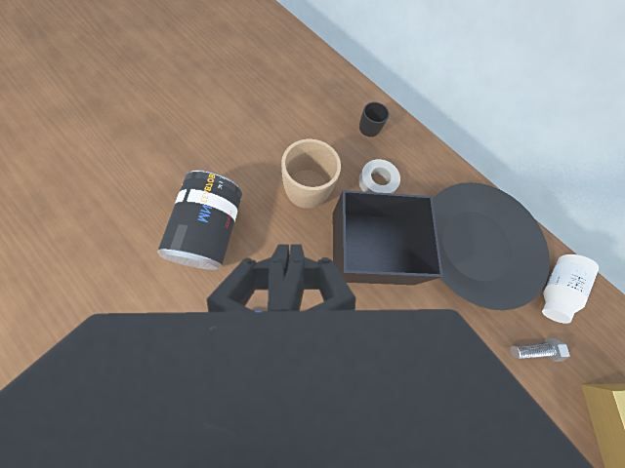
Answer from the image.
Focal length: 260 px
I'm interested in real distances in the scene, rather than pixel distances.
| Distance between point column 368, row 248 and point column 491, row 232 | 201mm |
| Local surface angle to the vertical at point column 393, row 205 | 0 degrees |
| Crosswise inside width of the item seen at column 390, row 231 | 99mm |
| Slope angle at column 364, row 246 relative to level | 0 degrees |
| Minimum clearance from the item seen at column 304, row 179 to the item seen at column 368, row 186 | 47mm |
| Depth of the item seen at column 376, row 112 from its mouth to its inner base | 31mm |
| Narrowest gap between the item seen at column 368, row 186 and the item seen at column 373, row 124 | 55mm |
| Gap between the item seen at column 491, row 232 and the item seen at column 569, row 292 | 8mm |
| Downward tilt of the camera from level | 71 degrees |
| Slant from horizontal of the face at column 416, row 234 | 90 degrees |
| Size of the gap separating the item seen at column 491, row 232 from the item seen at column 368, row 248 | 8mm |
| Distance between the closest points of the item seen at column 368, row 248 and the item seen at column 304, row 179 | 16mm |
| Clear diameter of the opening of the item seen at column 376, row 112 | 38mm |
